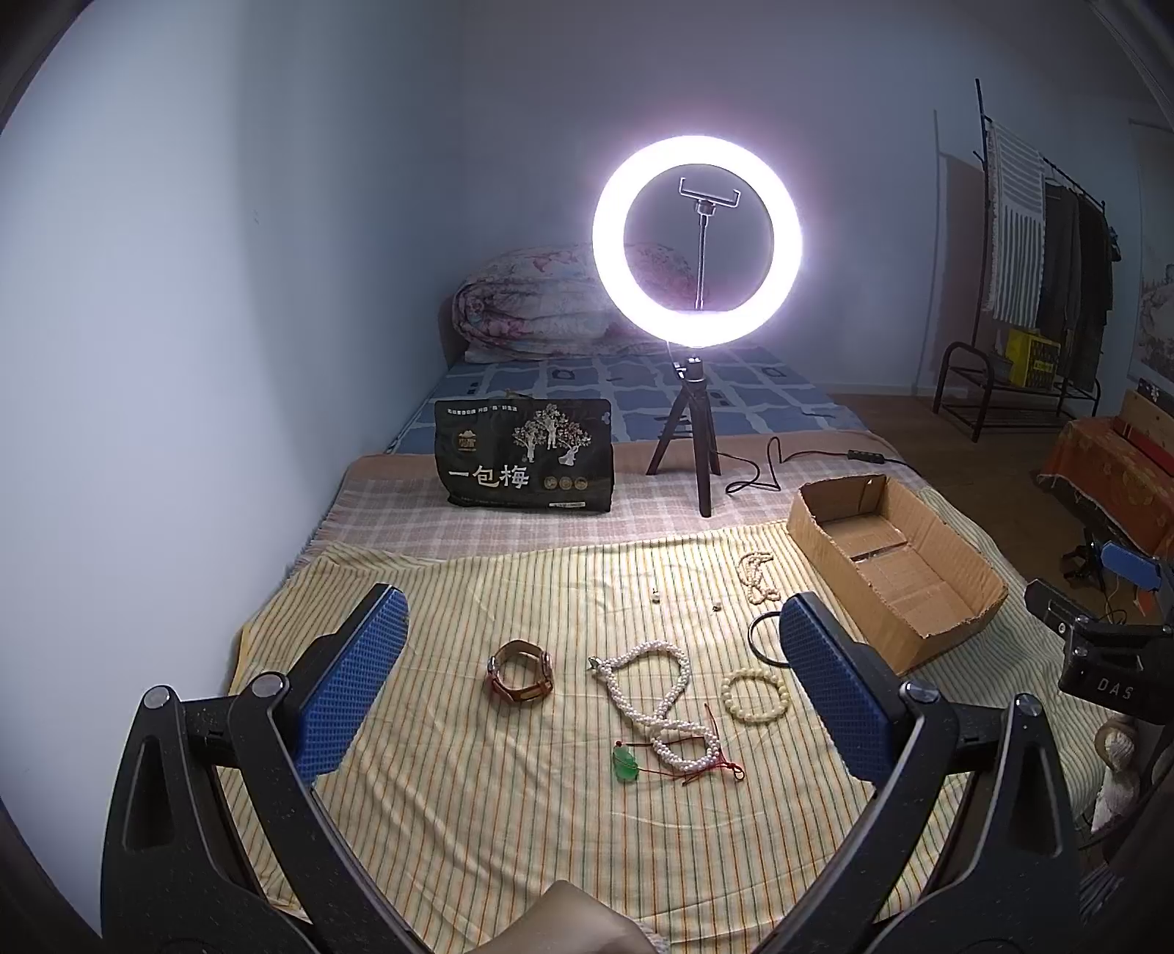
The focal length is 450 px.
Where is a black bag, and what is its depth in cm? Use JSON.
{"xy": [503, 452], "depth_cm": 58.3}
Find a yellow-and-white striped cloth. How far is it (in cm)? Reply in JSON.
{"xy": [467, 800], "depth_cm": 26.0}
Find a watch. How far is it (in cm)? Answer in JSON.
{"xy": [515, 647], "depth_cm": 38.7}
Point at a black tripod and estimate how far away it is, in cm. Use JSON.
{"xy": [695, 389], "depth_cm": 57.0}
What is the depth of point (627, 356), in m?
1.310
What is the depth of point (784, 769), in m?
0.269
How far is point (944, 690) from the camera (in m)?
0.291
